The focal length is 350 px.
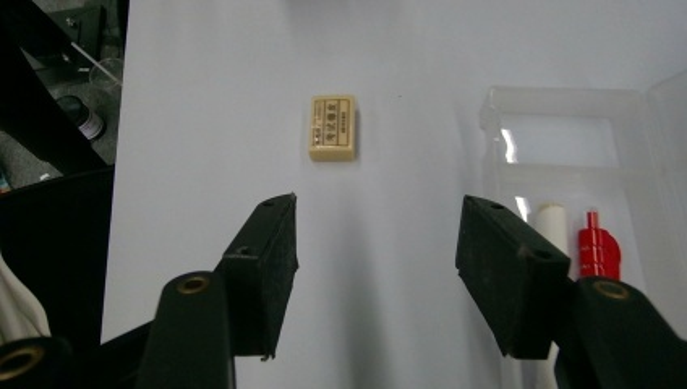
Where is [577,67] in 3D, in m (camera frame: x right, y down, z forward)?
(0.132, -0.072, 0.197)

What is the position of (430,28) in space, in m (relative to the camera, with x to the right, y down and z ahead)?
(0.053, -0.101, 0.213)

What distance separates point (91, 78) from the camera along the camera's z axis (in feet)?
3.11

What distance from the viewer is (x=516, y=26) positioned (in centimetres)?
21.0

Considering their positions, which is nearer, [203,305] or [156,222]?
[203,305]

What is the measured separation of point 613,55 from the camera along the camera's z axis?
198 millimetres

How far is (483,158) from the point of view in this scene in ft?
0.59

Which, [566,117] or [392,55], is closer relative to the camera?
[566,117]

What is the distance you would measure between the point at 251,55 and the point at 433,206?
14.0 centimetres

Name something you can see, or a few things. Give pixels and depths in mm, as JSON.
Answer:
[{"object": "eraser", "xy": [332, 127], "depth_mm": 178}]

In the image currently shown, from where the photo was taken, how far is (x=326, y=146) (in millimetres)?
175

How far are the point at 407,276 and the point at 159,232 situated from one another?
124 mm

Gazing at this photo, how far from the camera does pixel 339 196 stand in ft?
0.58

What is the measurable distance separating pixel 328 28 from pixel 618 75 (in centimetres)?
16.8

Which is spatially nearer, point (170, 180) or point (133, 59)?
point (170, 180)

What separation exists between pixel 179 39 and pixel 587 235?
0.823 ft

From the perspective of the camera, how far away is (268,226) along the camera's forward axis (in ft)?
0.27

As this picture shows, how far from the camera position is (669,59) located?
19.5 centimetres
